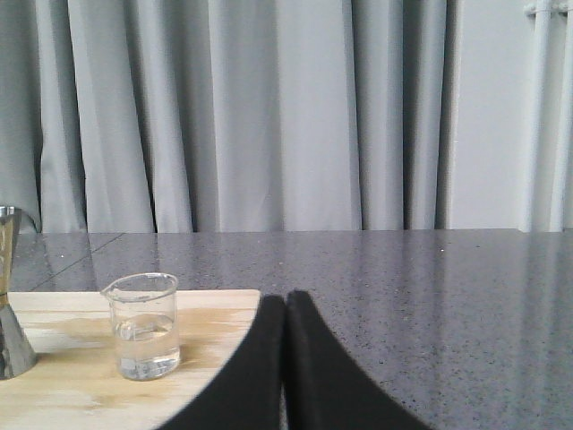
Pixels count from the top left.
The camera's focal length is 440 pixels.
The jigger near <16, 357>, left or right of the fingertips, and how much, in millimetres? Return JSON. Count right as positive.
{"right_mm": -192}
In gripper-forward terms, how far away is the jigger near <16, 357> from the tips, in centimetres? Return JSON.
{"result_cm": 16.0}
